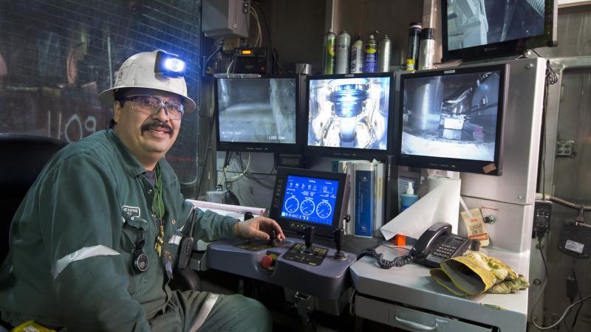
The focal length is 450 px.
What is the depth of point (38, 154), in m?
1.40
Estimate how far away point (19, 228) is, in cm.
121.3
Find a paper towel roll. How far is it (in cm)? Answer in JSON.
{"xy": [428, 211], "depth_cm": 159.6}
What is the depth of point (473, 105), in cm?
153.6
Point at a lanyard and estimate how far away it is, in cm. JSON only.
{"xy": [159, 211], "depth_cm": 146.1}
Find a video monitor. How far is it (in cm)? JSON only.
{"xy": [453, 119], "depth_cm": 158.6}
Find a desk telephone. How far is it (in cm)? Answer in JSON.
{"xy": [427, 249], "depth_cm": 141.7}
